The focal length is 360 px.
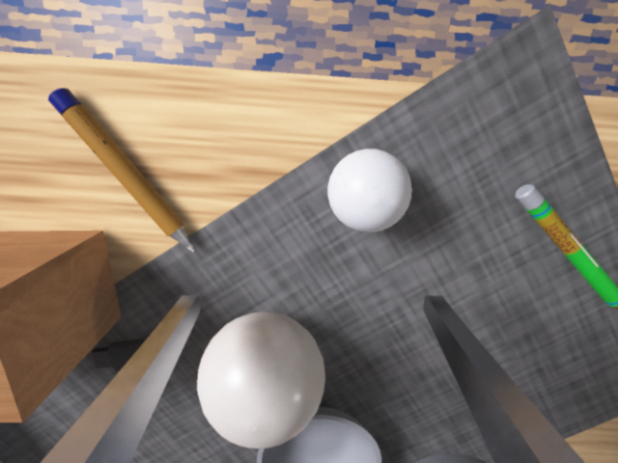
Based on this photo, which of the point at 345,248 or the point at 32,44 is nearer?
the point at 345,248

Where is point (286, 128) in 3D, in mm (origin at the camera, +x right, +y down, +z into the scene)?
(-12, -53, 183)

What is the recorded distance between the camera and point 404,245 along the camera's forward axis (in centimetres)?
20.2

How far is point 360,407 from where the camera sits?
0.785 feet

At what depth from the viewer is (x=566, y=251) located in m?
0.194

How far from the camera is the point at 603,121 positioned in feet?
0.594

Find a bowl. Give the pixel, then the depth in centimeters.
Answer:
(325, 442), 24.4 centimeters

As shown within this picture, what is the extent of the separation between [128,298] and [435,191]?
18.8 centimetres

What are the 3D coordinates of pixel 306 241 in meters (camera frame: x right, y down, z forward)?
(-0.001, 0.006, 0.202)

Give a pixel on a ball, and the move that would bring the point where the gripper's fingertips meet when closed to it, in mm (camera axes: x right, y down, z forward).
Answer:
(261, 380), offset (-23, 36, 2)

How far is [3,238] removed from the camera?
188 mm

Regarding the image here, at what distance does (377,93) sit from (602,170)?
127mm

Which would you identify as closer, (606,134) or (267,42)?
(606,134)

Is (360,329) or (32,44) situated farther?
(32,44)

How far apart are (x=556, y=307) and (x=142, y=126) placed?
25.7 centimetres

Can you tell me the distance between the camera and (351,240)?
7.93 inches

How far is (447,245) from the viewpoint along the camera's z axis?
0.202m

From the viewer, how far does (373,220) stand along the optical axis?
159mm

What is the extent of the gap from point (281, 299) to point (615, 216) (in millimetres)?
193

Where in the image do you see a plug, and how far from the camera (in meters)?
(116, 354), 0.216 meters

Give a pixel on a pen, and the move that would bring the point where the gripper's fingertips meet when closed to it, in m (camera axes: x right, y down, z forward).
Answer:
[119,164], offset (-0.096, -0.065, 0.021)
